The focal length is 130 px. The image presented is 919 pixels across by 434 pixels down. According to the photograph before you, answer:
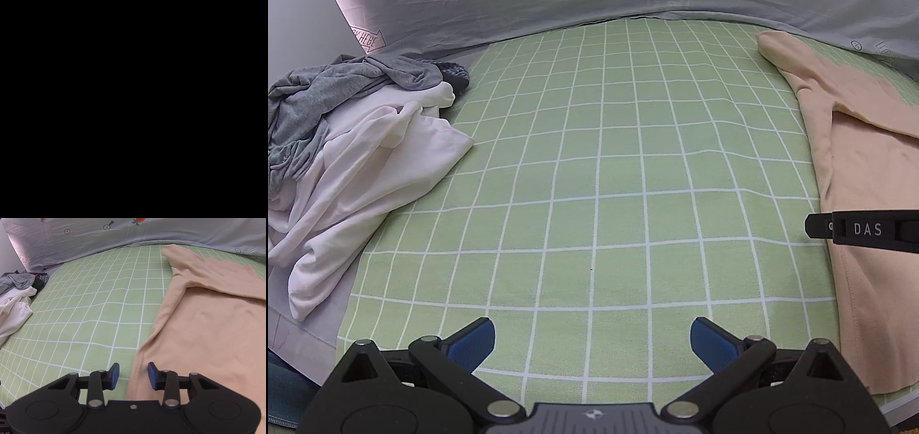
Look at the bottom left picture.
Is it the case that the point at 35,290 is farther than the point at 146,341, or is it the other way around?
the point at 35,290

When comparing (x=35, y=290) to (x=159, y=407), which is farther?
(x=35, y=290)

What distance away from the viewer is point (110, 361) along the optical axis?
18.4 centimetres

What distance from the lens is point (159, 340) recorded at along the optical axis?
19.2 cm

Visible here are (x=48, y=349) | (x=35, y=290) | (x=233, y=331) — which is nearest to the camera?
(x=233, y=331)

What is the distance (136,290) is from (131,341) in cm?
13.0

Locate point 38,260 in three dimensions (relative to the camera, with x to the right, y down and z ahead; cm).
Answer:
(-56.9, -40.8, 56.0)

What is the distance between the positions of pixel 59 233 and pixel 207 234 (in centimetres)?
67.2

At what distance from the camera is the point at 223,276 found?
25.4cm

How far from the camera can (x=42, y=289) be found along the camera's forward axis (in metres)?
0.42

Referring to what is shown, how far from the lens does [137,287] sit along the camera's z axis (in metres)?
0.28

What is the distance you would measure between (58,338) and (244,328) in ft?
1.14

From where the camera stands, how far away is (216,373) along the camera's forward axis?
0.434ft

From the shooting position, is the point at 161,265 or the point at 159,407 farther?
the point at 161,265

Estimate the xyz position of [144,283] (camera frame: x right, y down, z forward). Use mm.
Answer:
(28, -99, 290)

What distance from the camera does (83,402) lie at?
13.6cm

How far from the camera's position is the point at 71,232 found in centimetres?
43.5

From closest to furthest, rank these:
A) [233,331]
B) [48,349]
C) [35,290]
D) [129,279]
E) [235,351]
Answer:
1. [235,351]
2. [233,331]
3. [48,349]
4. [129,279]
5. [35,290]

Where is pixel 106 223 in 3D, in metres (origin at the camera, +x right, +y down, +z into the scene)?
(-0.112, -0.431, 0.414)

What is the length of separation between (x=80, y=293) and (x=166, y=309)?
22.6 cm

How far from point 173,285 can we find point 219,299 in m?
0.10

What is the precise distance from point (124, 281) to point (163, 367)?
0.23m

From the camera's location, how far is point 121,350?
7.58 inches
